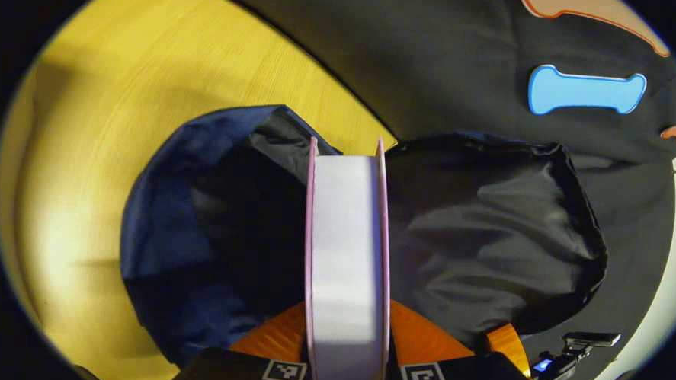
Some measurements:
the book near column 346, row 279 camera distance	9.7cm
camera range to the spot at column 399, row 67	33.0cm
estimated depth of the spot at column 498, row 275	15.9cm
